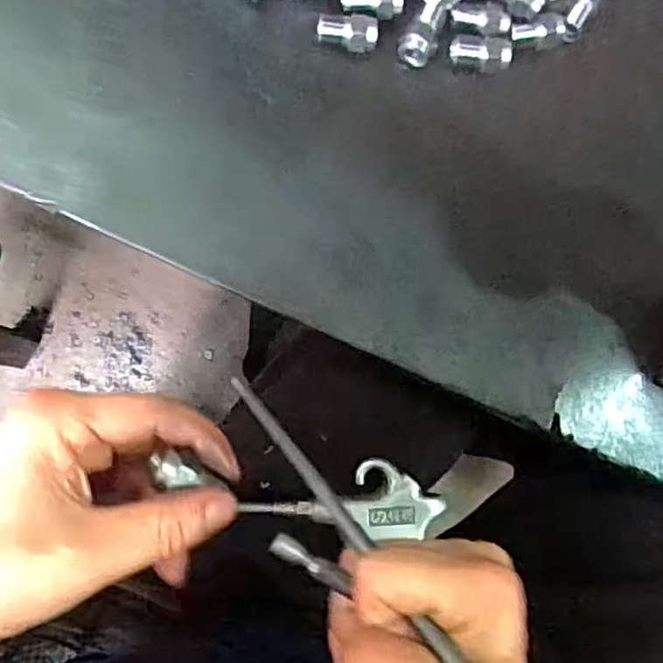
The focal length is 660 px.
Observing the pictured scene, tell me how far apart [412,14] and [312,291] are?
147 mm

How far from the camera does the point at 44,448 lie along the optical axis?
8.57 inches

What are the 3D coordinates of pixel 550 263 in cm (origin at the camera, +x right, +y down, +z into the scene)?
(11.0, -3.4, 32.9)

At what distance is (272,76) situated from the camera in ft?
1.07

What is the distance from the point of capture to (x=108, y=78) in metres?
0.32

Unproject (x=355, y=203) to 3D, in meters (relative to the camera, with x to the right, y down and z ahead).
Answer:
(0.012, -0.064, 0.326)

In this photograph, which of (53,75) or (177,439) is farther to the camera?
(53,75)

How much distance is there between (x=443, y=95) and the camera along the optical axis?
335mm

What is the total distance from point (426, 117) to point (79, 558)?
254mm

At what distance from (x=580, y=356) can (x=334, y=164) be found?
0.15 metres

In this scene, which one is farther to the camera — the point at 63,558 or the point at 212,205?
the point at 212,205

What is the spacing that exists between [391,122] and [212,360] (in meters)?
0.60

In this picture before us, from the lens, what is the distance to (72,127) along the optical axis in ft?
1.03

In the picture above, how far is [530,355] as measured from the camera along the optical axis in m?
0.33

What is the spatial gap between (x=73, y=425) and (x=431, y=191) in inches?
7.89

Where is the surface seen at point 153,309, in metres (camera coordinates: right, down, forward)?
(-0.237, -0.030, 0.873)

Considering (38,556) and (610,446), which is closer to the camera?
(38,556)

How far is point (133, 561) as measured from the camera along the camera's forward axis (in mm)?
216

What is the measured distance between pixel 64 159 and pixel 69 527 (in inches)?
7.10

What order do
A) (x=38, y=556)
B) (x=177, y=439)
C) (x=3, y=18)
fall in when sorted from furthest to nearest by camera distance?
(x=3, y=18)
(x=177, y=439)
(x=38, y=556)

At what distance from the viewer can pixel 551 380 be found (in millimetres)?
327

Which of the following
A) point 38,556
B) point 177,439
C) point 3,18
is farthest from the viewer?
point 3,18

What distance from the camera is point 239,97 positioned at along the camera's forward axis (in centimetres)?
32.5
